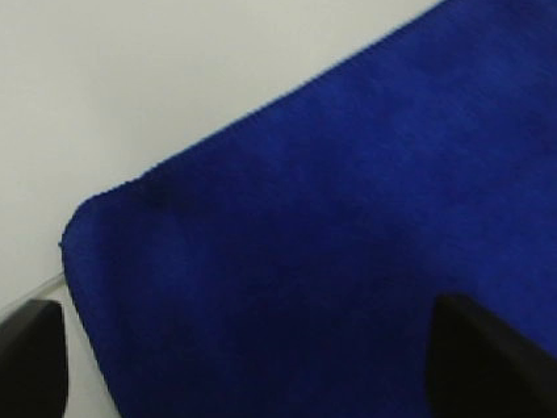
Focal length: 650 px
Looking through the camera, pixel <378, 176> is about 0.23 m away.
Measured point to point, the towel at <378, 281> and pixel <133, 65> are 0.13 m apart.
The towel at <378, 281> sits 0.21 m from the camera.
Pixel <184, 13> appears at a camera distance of 0.26 m.
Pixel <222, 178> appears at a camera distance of 0.23 m.
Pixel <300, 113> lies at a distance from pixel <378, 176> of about 0.04 m.
